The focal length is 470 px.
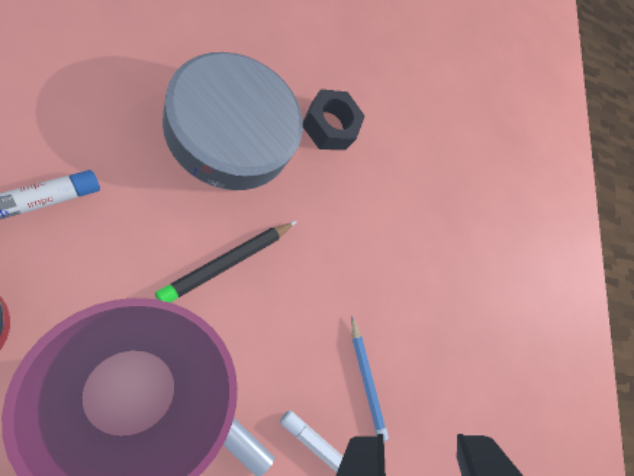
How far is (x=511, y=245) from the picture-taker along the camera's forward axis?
40.0 cm

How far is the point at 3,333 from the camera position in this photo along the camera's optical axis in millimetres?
252

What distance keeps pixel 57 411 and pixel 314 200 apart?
19.8 cm

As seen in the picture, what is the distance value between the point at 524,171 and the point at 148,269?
0.340 meters

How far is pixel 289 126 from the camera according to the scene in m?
0.311

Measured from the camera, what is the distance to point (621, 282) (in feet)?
5.448

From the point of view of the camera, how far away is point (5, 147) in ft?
0.934

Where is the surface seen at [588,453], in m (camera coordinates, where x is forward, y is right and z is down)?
(0.372, 0.234, 0.186)

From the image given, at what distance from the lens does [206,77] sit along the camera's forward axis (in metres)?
0.300

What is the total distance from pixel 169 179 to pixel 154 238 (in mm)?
40

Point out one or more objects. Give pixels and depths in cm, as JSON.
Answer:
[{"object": "cup", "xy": [119, 407], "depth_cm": 26.5}, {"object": "pencil", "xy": [221, 263], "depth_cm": 29.9}, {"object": "battery", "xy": [248, 450], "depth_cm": 27.1}, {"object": "can", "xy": [231, 121], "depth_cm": 29.8}, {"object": "marker", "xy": [2, 205], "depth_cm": 26.5}, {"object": "nut", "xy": [341, 112], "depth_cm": 36.1}]

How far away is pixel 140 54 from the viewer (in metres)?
0.326

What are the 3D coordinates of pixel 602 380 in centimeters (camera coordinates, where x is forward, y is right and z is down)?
(39.9, 26.5, 13.2)

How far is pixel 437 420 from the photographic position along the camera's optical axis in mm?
331

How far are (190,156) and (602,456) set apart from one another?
0.413 m
